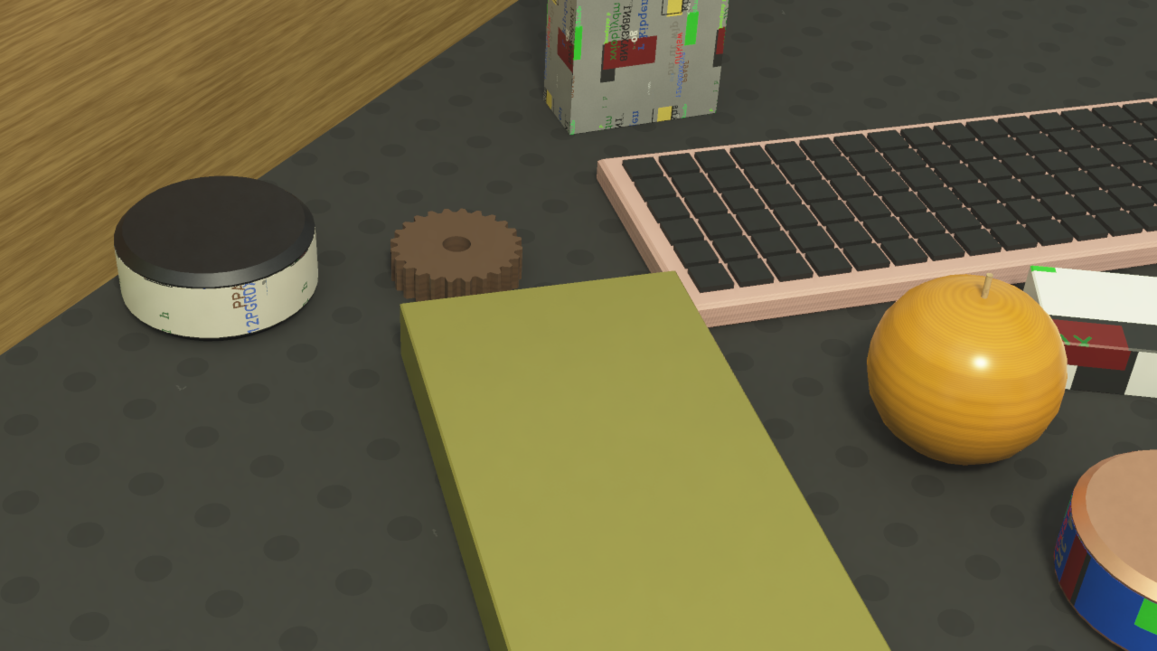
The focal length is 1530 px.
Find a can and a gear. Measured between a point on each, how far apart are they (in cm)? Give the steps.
Can: pixel (216, 258), depth: about 63.7 cm
Gear: pixel (455, 256), depth: about 68.0 cm
Offset in the image plane: about 9.6 cm
Depth offset = 68.0 - 63.7 = 4.3 cm
Distance = sqrt(offset in the image plane^2 + depth offset^2) = sqrt(9.6^2 + 4.3^2) = 10.5 cm
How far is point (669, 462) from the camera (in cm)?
56.0
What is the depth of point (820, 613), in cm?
50.4
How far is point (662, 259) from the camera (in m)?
0.690
